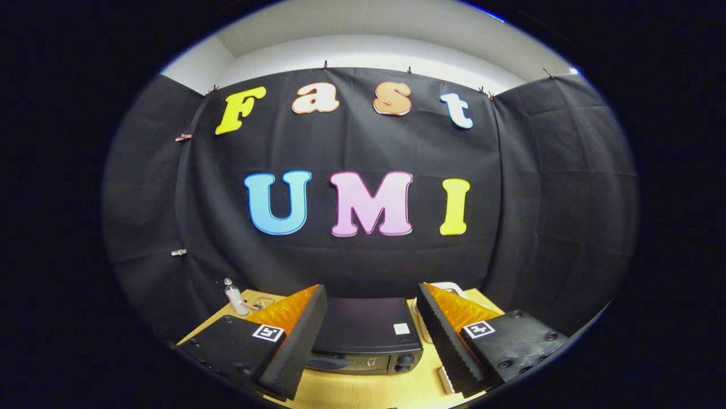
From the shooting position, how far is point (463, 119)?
85.5 cm

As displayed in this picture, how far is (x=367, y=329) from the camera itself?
32.3 centimetres

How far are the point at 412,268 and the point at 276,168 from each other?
0.861 metres

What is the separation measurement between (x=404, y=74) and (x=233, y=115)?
1.065 meters

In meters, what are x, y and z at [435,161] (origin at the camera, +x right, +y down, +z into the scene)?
(0.328, -0.289, 0.847)

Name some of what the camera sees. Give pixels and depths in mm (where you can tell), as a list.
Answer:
- wooden table (363,389)
- small clear bottle (233,296)
- black toaster oven (366,335): 300 mm

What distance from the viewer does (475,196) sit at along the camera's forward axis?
87.7 centimetres

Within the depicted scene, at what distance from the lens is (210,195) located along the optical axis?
740 mm

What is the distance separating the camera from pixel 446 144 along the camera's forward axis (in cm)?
85.0

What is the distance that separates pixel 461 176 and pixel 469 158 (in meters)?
0.139

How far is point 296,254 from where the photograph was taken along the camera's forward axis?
81.5 cm

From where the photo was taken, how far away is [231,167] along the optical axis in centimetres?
75.4

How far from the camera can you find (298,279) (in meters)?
0.819

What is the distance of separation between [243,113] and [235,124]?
8.5 centimetres

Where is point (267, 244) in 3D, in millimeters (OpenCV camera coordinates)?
(-492, 181, 800)
